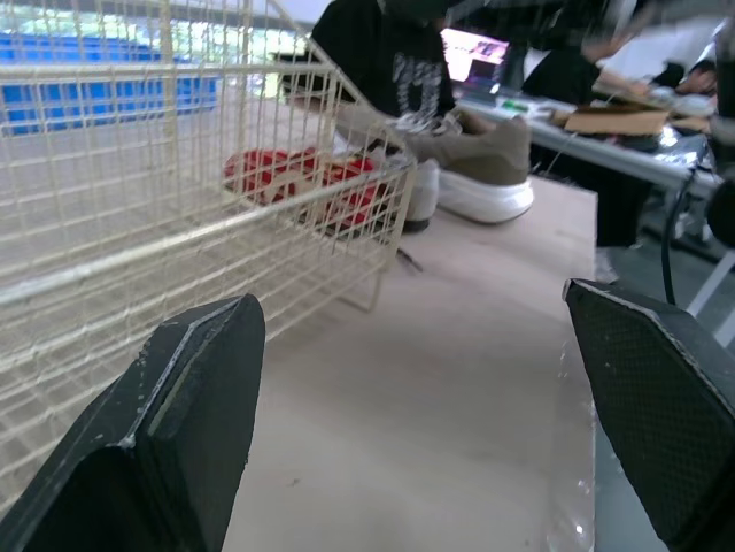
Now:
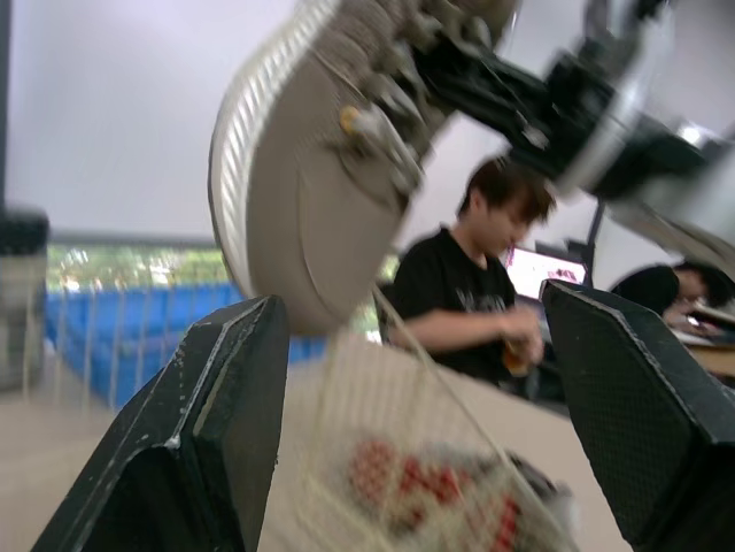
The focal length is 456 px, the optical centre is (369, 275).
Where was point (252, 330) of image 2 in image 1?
on the gripper
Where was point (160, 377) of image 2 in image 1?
on the gripper
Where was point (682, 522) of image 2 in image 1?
on the gripper
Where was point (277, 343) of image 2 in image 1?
on the gripper
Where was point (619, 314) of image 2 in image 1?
on the gripper
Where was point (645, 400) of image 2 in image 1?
on the gripper
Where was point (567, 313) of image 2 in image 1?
on the gripper
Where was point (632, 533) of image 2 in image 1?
on the gripper
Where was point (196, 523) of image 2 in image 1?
on the gripper
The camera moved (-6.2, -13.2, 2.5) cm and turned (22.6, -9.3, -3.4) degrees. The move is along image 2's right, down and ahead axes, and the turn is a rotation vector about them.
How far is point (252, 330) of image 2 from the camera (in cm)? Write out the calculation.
Same point in image 1: it moves with the camera, so can't triangulate
Depth ~ 7.5 cm
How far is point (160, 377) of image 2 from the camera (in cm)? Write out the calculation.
Same point in image 1: it moves with the camera, so can't triangulate
Depth ~ 6.4 cm
